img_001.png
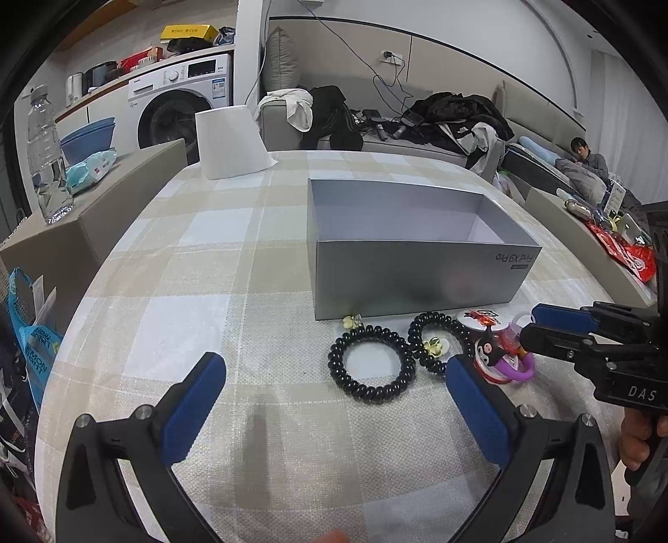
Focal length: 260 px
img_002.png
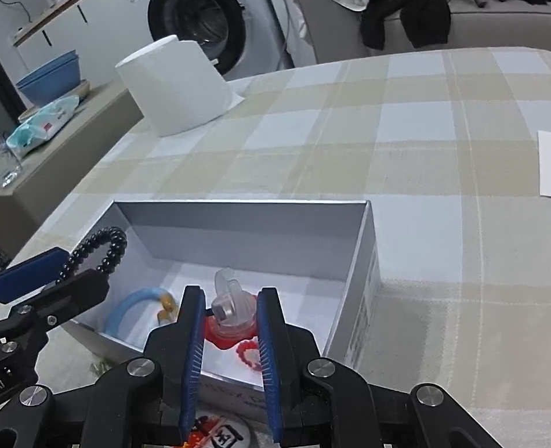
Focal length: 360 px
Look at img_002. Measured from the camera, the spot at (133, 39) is 58 in away.
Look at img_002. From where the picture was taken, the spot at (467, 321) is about 7 in away.
